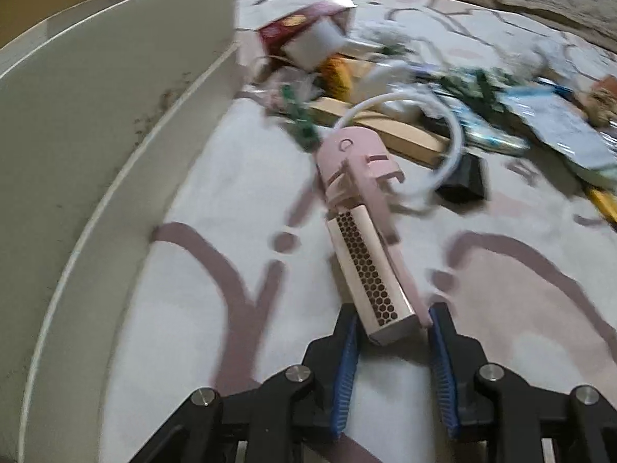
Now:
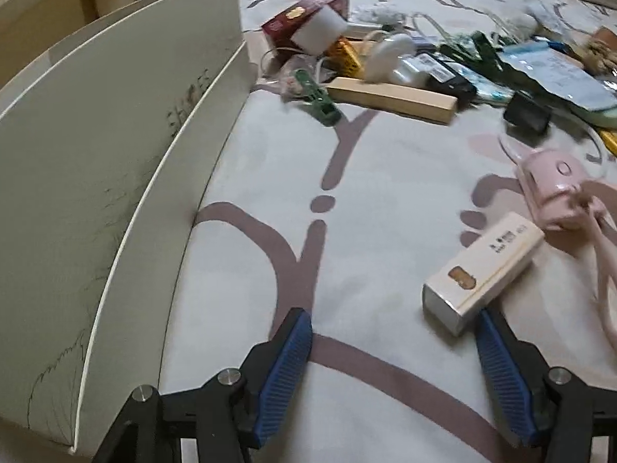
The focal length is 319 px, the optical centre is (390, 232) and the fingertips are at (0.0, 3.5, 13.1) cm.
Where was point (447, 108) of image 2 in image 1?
[433, 149]
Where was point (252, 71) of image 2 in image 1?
[238, 77]
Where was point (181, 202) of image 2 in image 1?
[139, 219]
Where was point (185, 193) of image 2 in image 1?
[145, 209]
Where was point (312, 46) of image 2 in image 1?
[304, 59]
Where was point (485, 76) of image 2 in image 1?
[482, 116]
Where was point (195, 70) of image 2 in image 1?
[174, 73]
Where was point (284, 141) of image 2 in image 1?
[258, 162]
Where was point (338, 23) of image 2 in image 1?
[335, 38]
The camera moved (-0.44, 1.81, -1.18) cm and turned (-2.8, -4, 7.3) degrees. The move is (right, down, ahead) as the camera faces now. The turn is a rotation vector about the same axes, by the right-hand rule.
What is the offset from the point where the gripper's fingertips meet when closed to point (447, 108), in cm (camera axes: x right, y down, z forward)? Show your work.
Match in image 1: (433, 149)
Lens distortion: too large to triangulate
Estimated depth ≈ 19.5 cm
Right of the camera ≈ 3.7 cm
Down from the camera ≈ -8.1 cm
From the fingertips = (right, down, depth) - fingertips = (3.7, -8.1, 19.5) - (0.0, 3.5, 13.1) = (3.7, -11.6, 6.4) cm
Between the fingers? no
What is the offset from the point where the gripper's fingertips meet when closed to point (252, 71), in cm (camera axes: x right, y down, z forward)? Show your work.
Match in image 1: (238, 77)
Lens distortion: too large to triangulate
Estimated depth ≈ 24.6 cm
Right of the camera ≈ -12.8 cm
Down from the camera ≈ -14.8 cm
From the fingertips = (right, down, depth) - fingertips = (-12.8, -14.8, 24.6) - (0.0, 3.5, 13.1) = (-12.8, -18.3, 11.5) cm
Between the fingers? no
